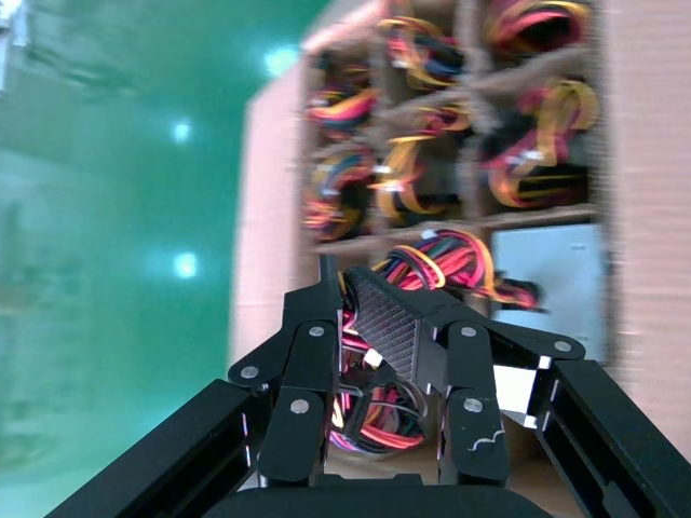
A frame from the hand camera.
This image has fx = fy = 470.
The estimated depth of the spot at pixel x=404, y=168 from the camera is 0.359 meters.
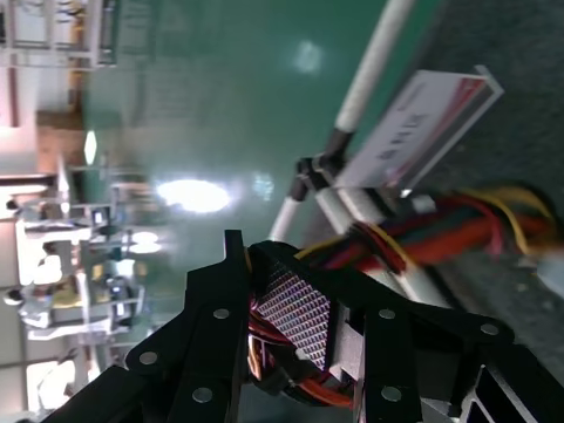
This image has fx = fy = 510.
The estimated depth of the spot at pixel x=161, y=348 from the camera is 0.108 meters.
